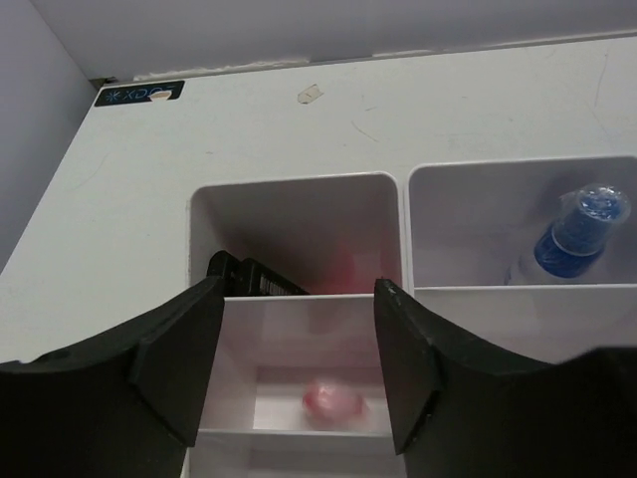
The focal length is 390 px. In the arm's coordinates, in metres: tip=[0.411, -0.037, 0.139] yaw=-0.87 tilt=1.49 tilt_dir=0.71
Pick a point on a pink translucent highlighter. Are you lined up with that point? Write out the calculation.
Pink translucent highlighter: pixel (332, 403)
Where the gripper would land if lowered straight down: (306, 314)
Offset right in the image ≈ 0.004 m
Offset up in the image ≈ -0.019 m
Image right, in the arm's axes = (cos(yaw), sin(yaw)) = (cos(-0.87), sin(-0.87)) = (0.645, -0.764)
Image up, in the arm's axes = (-sin(yaw), cos(yaw)) = (0.764, 0.645)
Move = offset right · image right + offset up · image up = 0.004 · (0.645, -0.764) + (-0.019) · (0.764, 0.645) = (-0.012, -0.015) m
Goal = tip + move = (0.411, -0.037) + (-0.012, -0.015) = (0.399, -0.052) m
Length of the move = √((-0.012)² + (-0.015)²) = 0.019 m
Lined up (within 0.02 m)? 0.019 < 0.02, so yes
